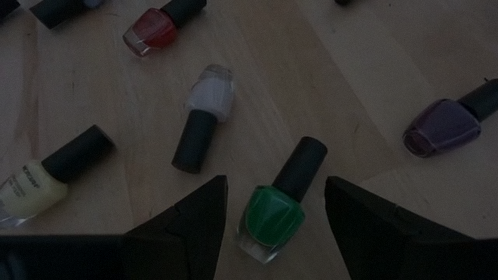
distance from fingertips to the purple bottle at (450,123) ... 9.5 centimetres
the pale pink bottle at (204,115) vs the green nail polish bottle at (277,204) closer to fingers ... the green nail polish bottle
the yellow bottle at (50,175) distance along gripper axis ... 1.5 centimetres
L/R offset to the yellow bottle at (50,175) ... left by 11.1 centimetres
